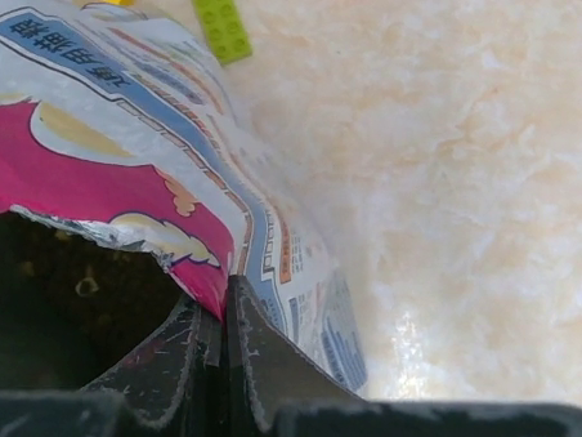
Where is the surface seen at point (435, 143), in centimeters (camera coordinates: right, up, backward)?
(11.5, 6.0, -46.0)

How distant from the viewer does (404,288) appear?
1.475 feet

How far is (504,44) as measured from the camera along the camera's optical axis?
0.468 meters

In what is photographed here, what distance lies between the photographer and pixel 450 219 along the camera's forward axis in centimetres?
45.5

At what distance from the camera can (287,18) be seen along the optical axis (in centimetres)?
46.5

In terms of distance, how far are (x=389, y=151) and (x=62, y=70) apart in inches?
13.42

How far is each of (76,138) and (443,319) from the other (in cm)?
37.1

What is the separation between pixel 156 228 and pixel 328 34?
0.379m

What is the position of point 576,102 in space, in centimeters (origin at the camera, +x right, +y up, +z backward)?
(22.7, 9.3, -46.5)

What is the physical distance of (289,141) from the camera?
1.501 feet

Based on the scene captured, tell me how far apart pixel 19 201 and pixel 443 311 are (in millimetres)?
386

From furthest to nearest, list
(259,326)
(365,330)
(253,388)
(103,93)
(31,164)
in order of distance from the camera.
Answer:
(365,330)
(103,93)
(31,164)
(259,326)
(253,388)

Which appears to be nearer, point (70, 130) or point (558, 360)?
point (70, 130)

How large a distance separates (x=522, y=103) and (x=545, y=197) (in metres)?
0.078

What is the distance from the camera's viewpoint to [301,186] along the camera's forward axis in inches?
17.91

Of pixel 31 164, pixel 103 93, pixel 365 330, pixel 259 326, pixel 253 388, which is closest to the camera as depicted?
pixel 253 388

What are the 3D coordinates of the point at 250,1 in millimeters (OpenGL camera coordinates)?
(-35, 183, -465)

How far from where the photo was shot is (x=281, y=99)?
0.460 m

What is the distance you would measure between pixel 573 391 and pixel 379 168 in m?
0.224

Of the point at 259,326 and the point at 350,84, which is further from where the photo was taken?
the point at 350,84

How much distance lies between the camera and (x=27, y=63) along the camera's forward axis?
143mm

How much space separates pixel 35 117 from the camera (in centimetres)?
13.3

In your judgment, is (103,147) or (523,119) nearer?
(103,147)
